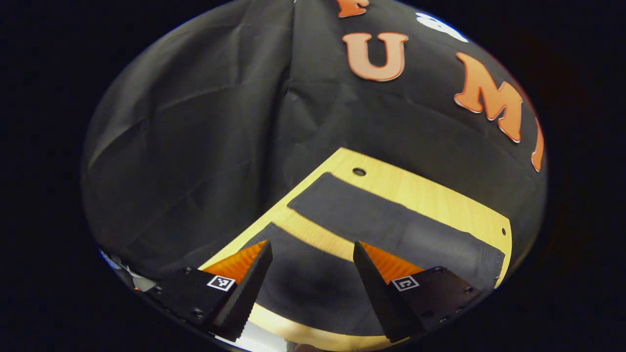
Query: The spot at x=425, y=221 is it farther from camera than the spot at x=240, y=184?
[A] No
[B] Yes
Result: [A] No
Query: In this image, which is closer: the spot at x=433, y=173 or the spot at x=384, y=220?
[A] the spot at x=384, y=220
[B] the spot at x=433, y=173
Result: [A] the spot at x=384, y=220
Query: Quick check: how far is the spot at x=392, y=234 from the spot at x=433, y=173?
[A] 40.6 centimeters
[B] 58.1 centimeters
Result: [A] 40.6 centimeters
